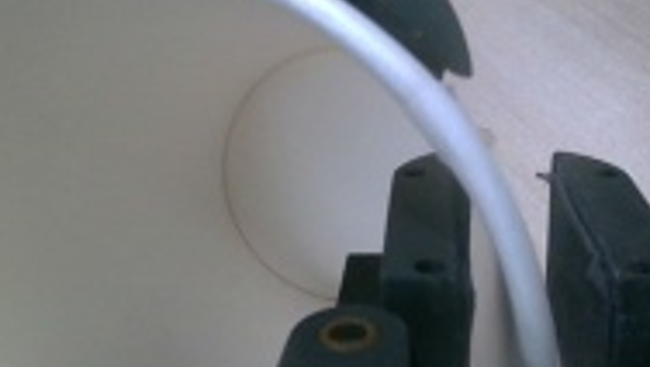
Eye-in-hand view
Prompt: Along the viewing direction, how far away is pixel 257,306?
Response: 18.6 cm

Prompt: Work out whether pixel 205,264 or pixel 8,195 is the more distant one.
Response: pixel 205,264

Prompt: Depth of pixel 195,268 from the viewer?
Response: 18.1 cm

Prompt: How far is pixel 285,226 from me, looking through this camera?
Response: 18.5 cm

Prompt: In this picture, how far from the camera is pixel 630,115?
Response: 17.2 cm

Prompt: distance from camera to pixel 326,285?
Response: 18.7 cm

